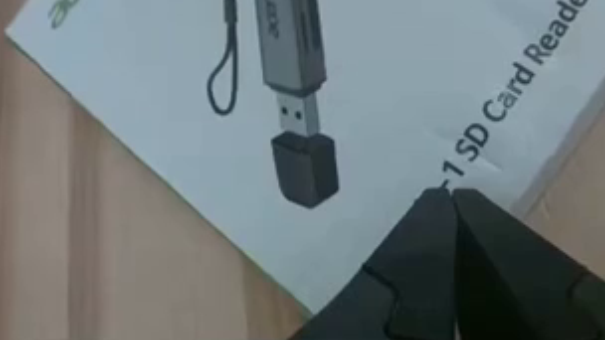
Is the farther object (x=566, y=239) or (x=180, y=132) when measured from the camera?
(x=180, y=132)

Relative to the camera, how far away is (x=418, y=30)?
0.10 m

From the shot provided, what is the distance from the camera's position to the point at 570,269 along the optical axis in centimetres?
7.3

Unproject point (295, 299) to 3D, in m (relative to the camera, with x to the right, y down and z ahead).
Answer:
(-0.001, 0.021, 0.108)

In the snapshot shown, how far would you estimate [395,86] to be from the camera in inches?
4.05

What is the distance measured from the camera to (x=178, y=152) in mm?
117

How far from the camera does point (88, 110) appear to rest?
126 mm

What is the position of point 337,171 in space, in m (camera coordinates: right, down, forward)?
(0.006, 0.000, 0.105)

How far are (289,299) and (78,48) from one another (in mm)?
62

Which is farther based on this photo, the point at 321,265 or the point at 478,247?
the point at 321,265

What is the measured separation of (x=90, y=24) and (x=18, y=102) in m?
0.02

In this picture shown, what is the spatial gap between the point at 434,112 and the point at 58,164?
7.4cm

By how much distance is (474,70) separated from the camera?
98 mm

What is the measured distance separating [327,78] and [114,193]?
4.7 centimetres

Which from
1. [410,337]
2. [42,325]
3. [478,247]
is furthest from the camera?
[42,325]

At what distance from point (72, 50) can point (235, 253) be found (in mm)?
50

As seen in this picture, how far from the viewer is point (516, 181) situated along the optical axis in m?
0.09

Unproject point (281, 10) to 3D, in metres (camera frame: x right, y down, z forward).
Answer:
(-0.003, -0.028, 0.112)

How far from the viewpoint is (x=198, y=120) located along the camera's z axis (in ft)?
0.38

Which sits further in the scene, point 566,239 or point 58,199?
point 58,199

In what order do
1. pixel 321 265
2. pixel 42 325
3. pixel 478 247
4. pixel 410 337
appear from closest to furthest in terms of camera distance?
pixel 410 337
pixel 478 247
pixel 321 265
pixel 42 325

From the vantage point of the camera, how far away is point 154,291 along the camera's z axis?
4.71 inches

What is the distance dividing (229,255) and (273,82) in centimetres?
3.1
